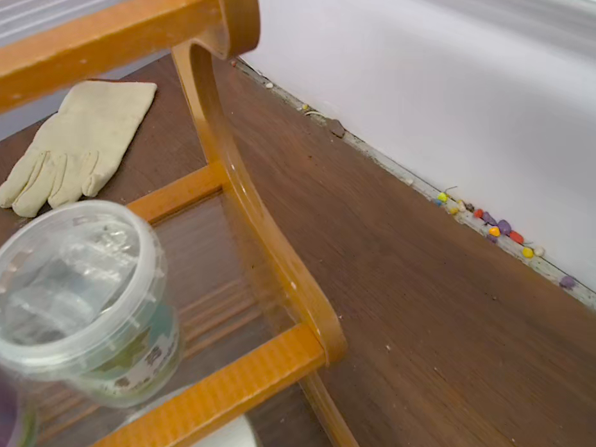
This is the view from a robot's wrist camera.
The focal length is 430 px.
Tell me which of the spot at <307, 360> and the spot at <516, 334> sits nearer to the lens. Answer: The spot at <307, 360>
At what distance from the camera does the spot at <383, 4> appear? Answer: Approximately 427 millimetres
From this vantage point, how far off is the spot at <33, 226>? Answer: Approximately 178 millimetres
Which one is more distant from the lens: the spot at <410, 360> or the spot at <320, 68>? Answer: The spot at <320, 68>
Camera-to-spot at <51, 219> range? Answer: Approximately 178 millimetres
Kindly provide the distance between the spot at <320, 68> and the spot at <33, 226>. Answer: Approximately 435 millimetres
What's the spatial distance between the spot at <51, 219> and the spot at <307, 360>? Answer: Approximately 124 millimetres
I'm wondering how far the spot at <516, 334> is from the spot at <410, 360>. Answer: Approximately 89 millimetres
